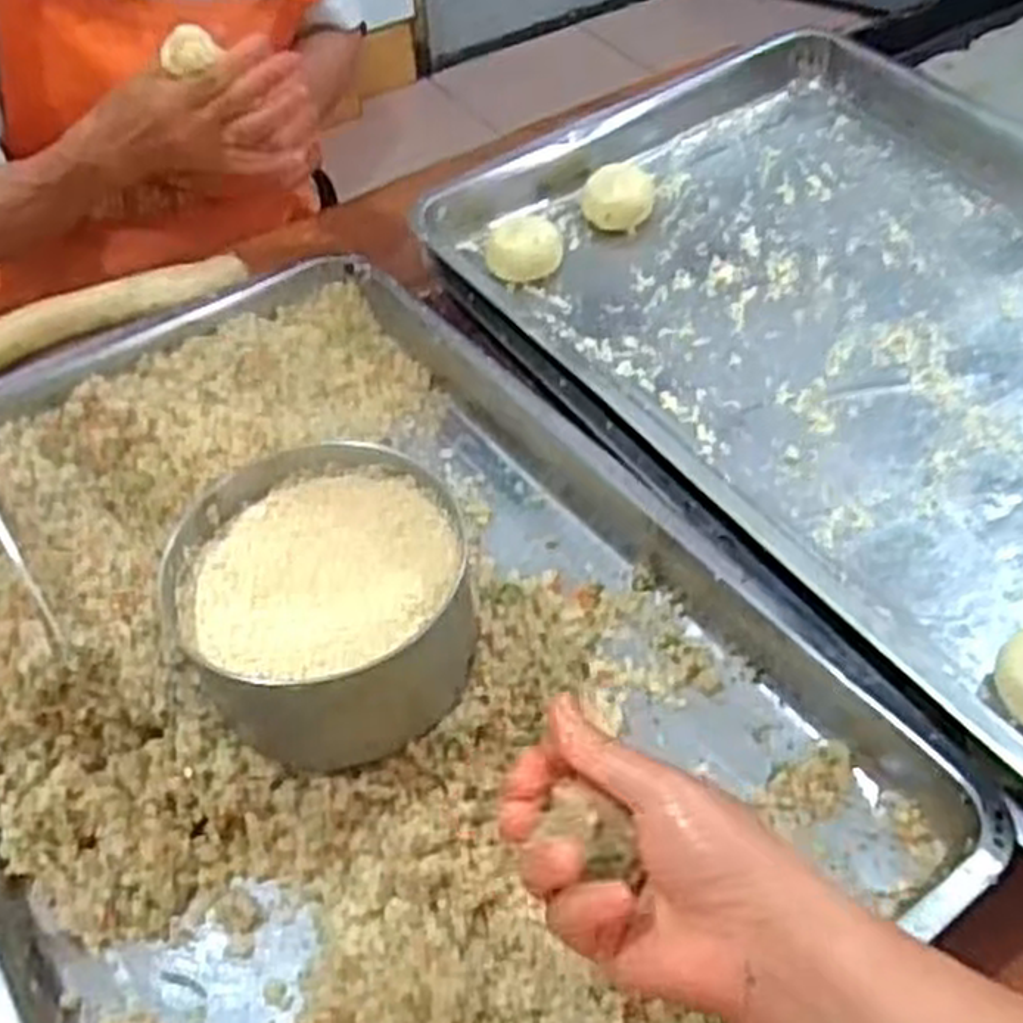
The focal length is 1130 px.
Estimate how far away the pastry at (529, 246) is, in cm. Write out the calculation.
Opposite edges: (482, 247), (566, 247)
Actual size ~ 6.0 cm
Apparent size = 566 - 482 = 84 px
Distance = focal length * actual size / apparent size = 1130 * 6.0 / 84 = 80.7 cm
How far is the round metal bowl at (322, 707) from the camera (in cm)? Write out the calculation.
Opposite edges: (324, 442), (322, 773)
Actual size ~ 16.2 cm
Apparent size = sqrt((324 - 322)**2 + (773 - 442)**2) = 331 px
Distance = focal length * actual size / apparent size = 1130 * 16.2 / 331 = 55.3 cm
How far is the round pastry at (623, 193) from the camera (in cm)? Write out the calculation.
Opposite edges: (579, 198), (657, 198)
Actual size ~ 5.8 cm
Apparent size = 657 - 579 = 78 px
Distance = focal length * actual size / apparent size = 1130 * 5.8 / 78 = 84.0 cm
